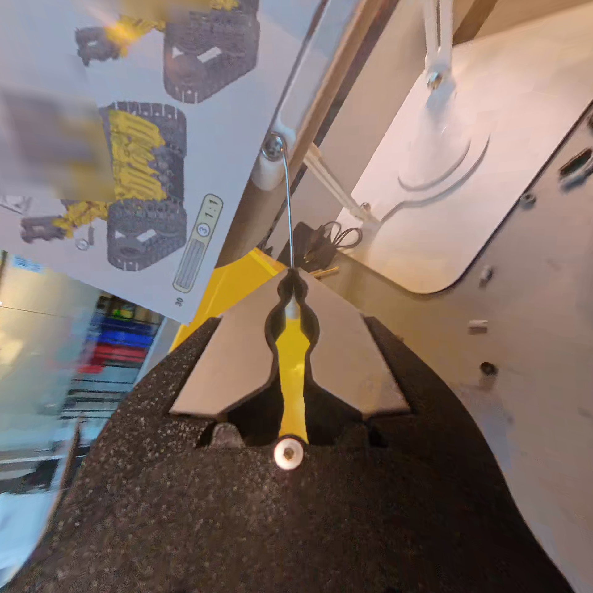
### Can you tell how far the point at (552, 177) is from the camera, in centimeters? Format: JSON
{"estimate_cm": 16.3}

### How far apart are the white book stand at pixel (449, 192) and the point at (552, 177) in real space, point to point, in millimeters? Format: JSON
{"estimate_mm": 62}

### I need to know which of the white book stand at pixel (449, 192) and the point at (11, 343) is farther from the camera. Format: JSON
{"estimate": "point at (11, 343)"}

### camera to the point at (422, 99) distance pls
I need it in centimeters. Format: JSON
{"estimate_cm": 25.8}

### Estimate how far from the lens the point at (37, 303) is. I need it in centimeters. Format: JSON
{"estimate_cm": 332.5}

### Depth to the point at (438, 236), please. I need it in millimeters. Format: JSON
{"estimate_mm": 208}

